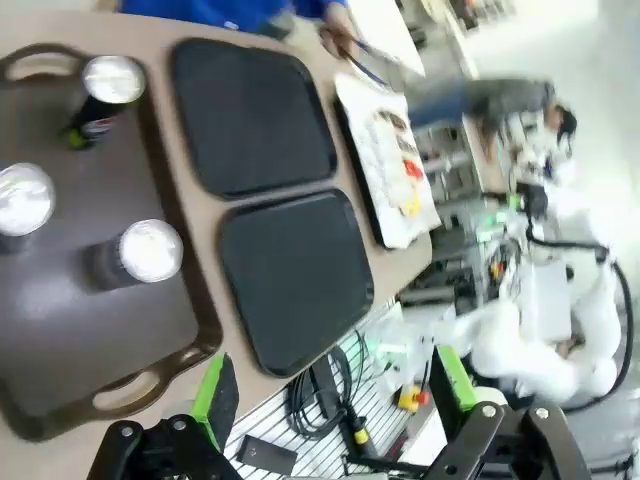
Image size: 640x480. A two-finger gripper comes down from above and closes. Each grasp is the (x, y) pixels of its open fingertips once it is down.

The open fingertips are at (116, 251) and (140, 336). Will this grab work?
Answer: No

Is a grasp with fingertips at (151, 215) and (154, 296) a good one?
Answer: Yes

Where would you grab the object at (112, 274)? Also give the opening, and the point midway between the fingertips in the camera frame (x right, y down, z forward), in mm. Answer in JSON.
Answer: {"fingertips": [[126, 216], [152, 293]], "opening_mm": 72, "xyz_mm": [-160, 9, 293]}

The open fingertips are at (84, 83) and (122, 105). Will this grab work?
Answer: No

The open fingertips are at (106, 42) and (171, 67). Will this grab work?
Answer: No

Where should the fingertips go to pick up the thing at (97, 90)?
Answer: [[72, 74], [133, 115]]

